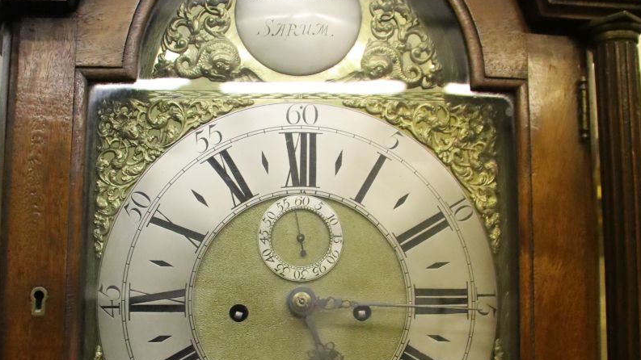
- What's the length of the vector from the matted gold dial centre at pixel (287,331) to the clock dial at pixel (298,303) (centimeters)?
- 2.2 cm
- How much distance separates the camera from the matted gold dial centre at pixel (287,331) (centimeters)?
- 69.7 cm
